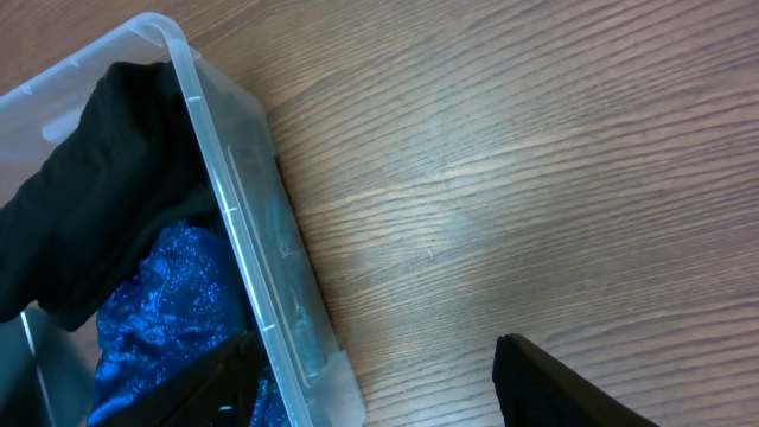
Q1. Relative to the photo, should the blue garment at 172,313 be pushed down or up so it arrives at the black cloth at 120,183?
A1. Up.

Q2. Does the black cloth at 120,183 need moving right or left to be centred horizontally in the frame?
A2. Right.

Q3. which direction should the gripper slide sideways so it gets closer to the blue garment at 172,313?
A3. Left.

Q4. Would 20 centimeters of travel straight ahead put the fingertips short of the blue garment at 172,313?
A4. Nope.

